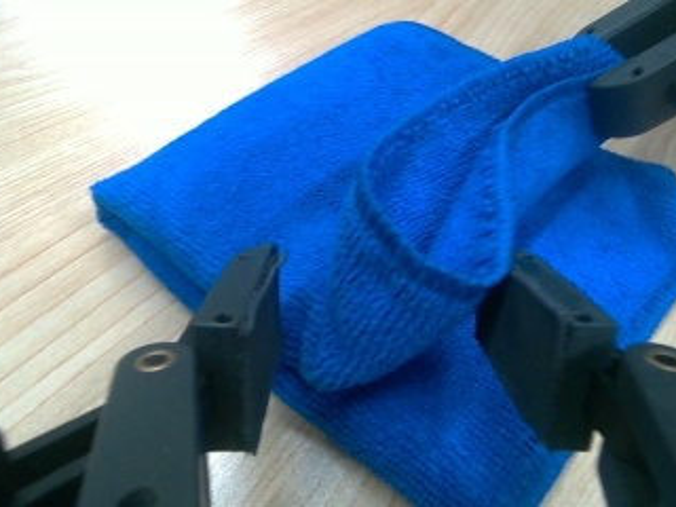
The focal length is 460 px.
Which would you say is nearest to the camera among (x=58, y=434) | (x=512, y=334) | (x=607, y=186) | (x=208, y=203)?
(x=58, y=434)

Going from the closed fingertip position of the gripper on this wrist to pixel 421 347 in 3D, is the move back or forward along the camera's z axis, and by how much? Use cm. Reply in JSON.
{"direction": "back", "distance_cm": 1.8}

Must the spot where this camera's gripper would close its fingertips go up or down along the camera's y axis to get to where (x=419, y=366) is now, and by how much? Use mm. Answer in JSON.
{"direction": "down", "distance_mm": 17}

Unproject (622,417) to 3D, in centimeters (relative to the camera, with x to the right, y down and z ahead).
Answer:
(3.9, 2.2, 6.3)

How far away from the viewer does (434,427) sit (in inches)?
3.81

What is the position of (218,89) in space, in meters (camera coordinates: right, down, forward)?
(-0.053, -0.073, 0.202)

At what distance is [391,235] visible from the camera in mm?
92

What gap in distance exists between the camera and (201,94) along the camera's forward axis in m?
0.199

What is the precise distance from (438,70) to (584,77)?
6.1cm

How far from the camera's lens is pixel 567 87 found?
13.5cm

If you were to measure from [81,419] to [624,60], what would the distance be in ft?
0.568

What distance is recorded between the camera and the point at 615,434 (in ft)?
0.211

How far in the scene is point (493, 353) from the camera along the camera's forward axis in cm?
9.0

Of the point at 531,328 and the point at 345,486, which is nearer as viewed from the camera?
the point at 531,328

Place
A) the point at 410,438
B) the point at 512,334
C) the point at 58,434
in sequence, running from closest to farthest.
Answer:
the point at 58,434
the point at 512,334
the point at 410,438

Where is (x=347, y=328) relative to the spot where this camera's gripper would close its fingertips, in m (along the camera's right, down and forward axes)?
(-0.006, 0.007, -0.022)

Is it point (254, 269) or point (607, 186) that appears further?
point (607, 186)

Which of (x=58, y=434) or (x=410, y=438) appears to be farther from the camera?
(x=410, y=438)

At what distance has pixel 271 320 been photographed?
88 millimetres

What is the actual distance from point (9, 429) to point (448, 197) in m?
0.127

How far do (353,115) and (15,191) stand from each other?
0.405ft

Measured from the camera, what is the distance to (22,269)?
14.2cm

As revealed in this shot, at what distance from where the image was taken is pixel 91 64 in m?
0.207

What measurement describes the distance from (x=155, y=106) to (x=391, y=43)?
0.102 metres

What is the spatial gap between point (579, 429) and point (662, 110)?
104 mm

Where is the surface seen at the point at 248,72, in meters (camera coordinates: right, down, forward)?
(-0.042, -0.083, 0.211)

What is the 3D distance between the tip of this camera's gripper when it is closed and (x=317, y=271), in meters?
0.014
